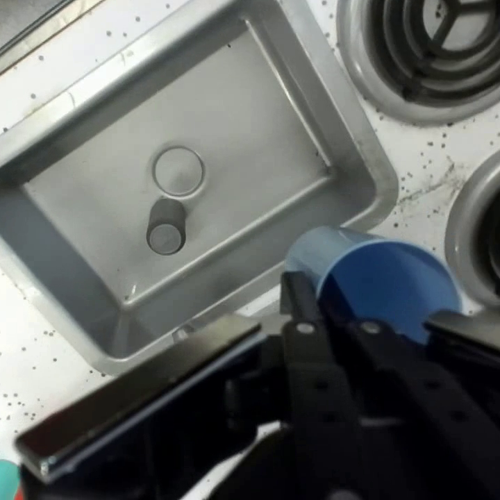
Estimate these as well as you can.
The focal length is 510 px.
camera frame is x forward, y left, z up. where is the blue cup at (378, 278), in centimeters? (19.6, -5.8, -1.1)
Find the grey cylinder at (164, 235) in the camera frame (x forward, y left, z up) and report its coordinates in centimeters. (35.1, 4.3, 1.0)
